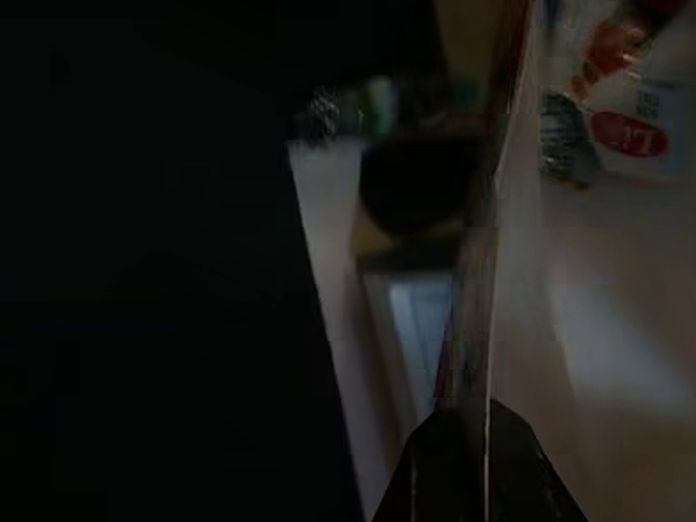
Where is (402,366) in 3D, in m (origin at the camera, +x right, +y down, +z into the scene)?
(0.051, 0.100, 0.670)

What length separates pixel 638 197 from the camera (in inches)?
5.87

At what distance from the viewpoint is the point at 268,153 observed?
70.6 cm

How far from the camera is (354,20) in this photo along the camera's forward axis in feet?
2.517

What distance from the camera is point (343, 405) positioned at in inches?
28.01

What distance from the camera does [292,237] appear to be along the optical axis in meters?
0.706

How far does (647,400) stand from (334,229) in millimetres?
593

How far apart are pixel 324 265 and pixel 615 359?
58.3 cm

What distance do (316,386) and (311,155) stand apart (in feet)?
0.749

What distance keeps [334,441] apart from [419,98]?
14.18 inches

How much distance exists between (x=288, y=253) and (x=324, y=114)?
0.140 metres

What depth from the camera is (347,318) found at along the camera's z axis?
71.9 cm

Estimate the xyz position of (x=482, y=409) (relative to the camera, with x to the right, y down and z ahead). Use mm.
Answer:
(16, 18, 86)

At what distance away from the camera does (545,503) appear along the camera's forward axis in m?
0.074

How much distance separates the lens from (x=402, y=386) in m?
0.680

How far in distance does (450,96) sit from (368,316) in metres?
0.255

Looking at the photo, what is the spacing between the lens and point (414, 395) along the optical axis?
2.168 ft

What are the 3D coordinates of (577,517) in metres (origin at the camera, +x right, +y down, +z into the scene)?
(0.024, 0.027, 0.073)
